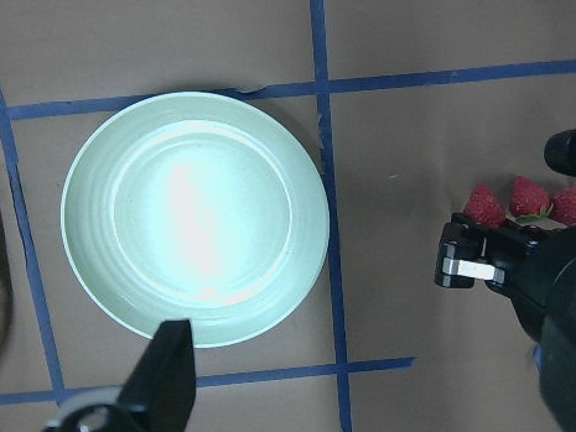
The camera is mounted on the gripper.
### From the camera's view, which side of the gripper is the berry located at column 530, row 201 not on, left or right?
left

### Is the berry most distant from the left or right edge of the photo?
left

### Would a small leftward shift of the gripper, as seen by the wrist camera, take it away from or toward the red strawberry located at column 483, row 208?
away from

